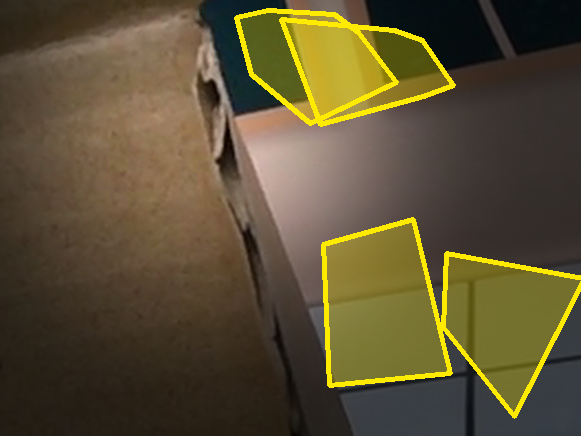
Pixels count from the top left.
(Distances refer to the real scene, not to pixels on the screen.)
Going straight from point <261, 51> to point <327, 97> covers five centimetres.
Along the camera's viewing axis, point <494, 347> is forty-one centimetres out.
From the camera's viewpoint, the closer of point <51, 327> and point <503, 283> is point <51, 327>.
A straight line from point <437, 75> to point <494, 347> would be sixteen centimetres long.
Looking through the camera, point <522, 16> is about forty-seven centimetres away.
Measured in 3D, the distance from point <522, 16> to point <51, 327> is forty-two centimetres.
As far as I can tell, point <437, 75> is forty-nine centimetres from the camera.
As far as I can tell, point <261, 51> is fifty-one centimetres from the camera.
